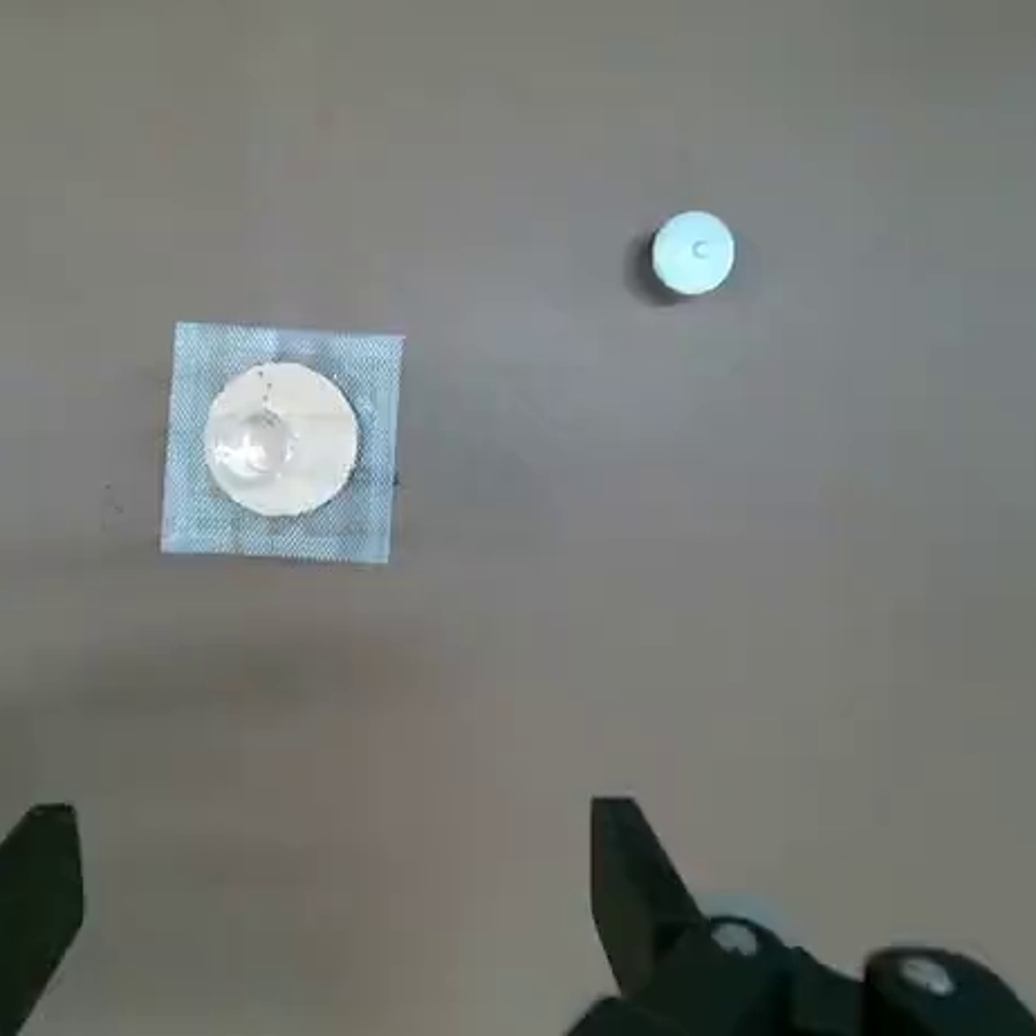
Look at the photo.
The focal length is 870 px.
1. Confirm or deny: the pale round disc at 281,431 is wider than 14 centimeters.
Nope.
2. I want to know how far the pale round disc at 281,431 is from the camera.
46.9 centimeters.
